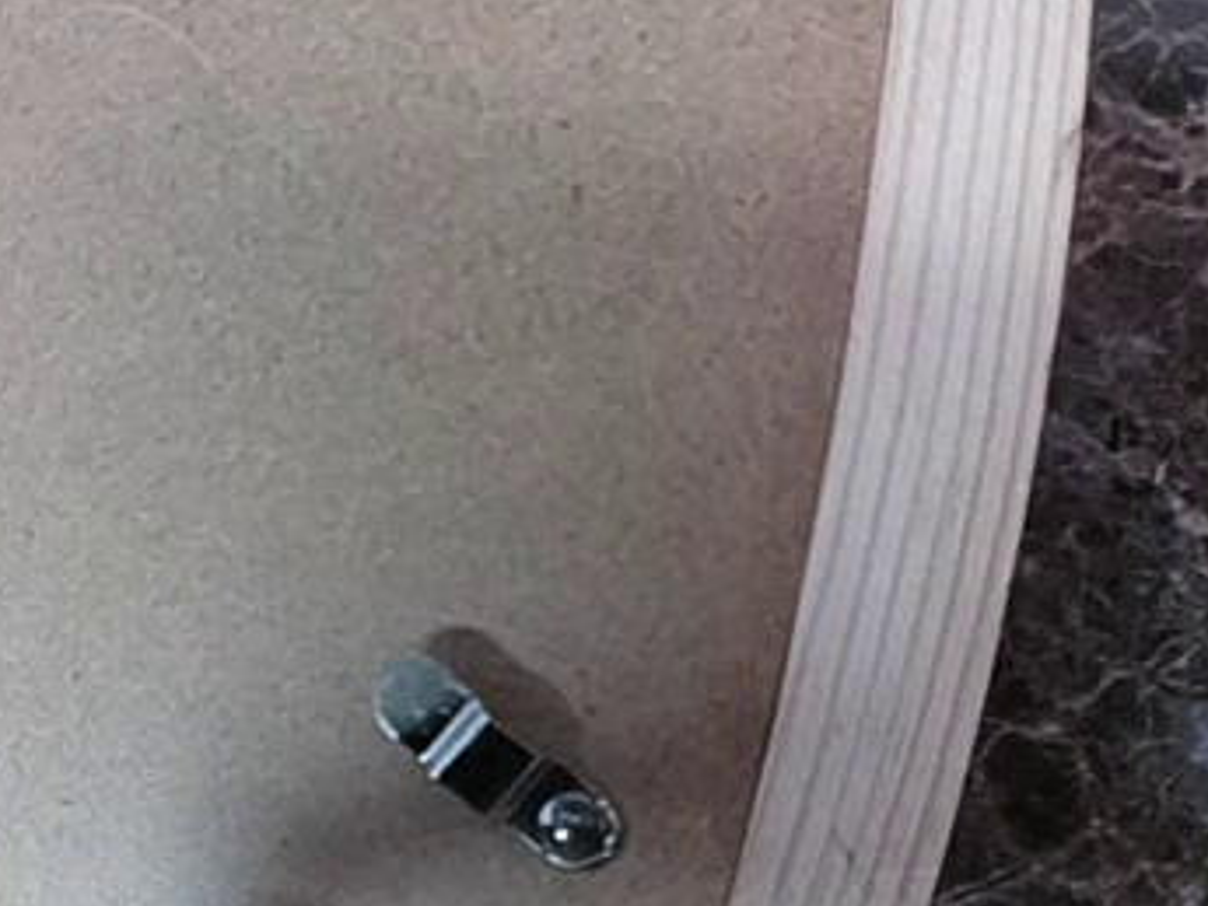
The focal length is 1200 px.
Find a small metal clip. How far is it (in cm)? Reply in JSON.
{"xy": [428, 711], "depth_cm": 10.8}
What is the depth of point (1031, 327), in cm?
8.6
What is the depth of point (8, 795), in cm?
12.7
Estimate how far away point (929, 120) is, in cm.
8.9
